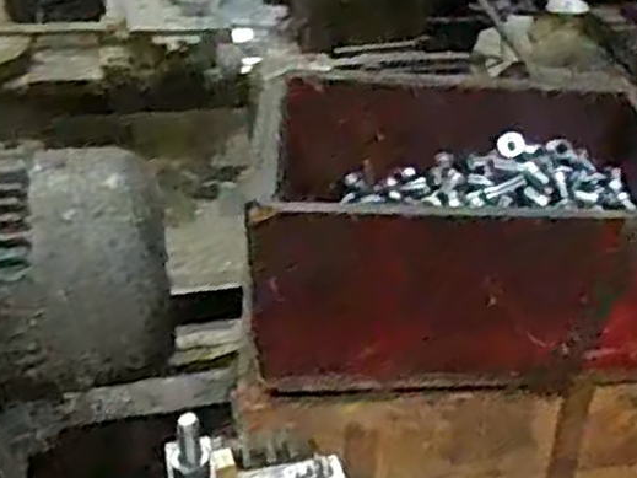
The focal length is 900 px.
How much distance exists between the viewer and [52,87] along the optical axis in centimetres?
134.4

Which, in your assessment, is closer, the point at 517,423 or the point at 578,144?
the point at 517,423

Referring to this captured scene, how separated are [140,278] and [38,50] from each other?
73.4cm

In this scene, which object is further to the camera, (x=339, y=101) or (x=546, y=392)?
(x=339, y=101)

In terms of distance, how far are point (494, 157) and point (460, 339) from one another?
0.204m

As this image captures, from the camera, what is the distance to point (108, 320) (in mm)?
717

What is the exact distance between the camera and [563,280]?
0.643m

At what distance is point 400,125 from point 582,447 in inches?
13.03

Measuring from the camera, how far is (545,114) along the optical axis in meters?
0.812

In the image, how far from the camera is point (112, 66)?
4.378ft

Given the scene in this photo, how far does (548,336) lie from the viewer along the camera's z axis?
0.672 meters

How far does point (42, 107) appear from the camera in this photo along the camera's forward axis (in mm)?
1356

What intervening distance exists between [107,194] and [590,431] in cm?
43.3

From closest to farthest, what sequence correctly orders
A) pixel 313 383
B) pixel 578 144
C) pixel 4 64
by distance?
pixel 313 383 → pixel 578 144 → pixel 4 64

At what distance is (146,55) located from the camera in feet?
4.200

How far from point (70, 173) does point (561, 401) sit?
1.389ft

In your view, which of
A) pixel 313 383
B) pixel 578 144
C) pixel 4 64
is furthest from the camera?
pixel 4 64

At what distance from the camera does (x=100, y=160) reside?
0.774m

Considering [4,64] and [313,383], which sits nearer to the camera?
[313,383]

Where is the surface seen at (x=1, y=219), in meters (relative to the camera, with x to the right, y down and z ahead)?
(-0.225, -0.014, 0.706)

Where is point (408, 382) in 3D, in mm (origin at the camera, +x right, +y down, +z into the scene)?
(69, 110, 691)

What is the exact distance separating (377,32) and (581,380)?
745mm

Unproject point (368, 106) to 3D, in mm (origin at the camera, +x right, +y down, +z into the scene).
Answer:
(47, -122, 834)
